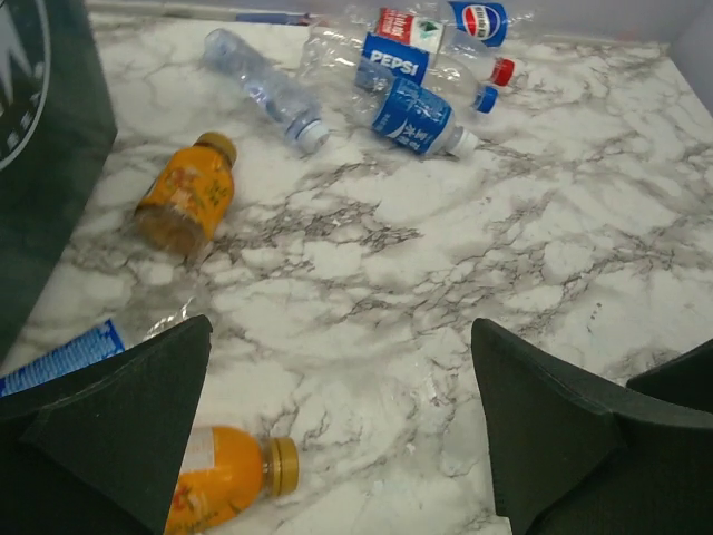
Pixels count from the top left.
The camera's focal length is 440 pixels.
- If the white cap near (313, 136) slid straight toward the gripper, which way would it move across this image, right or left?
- right
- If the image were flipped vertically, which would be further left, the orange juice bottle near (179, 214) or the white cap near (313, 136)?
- the orange juice bottle
